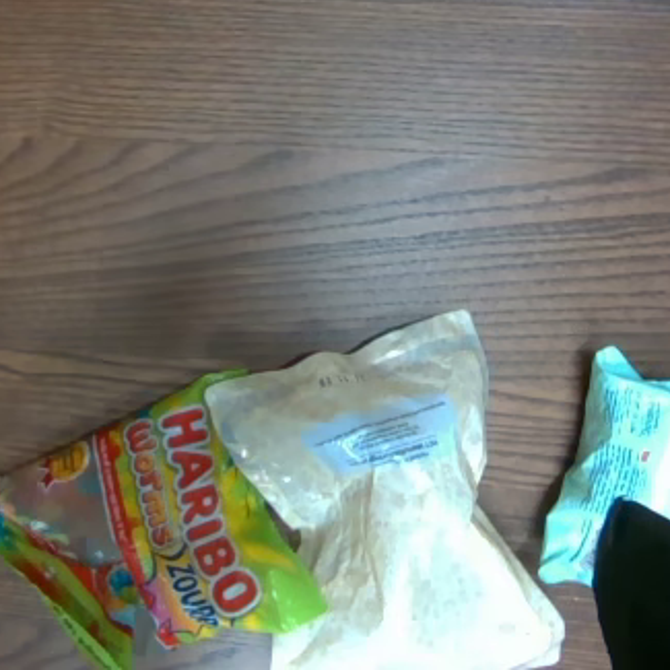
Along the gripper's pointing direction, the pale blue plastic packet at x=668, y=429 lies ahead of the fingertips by 19.1 centimeters.
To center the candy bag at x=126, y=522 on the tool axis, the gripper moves 5.5 centimeters to the left and 17.0 centimeters down.
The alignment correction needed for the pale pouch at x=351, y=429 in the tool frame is 5.4 centimeters to the right and 12.3 centimeters down.
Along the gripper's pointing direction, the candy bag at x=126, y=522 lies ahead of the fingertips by 17.8 centimeters.
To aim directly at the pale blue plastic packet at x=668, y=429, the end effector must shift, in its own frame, down.
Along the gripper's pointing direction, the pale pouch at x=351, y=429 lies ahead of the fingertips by 19.0 centimeters.
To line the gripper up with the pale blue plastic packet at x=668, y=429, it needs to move 20.8 centimeters to the right.
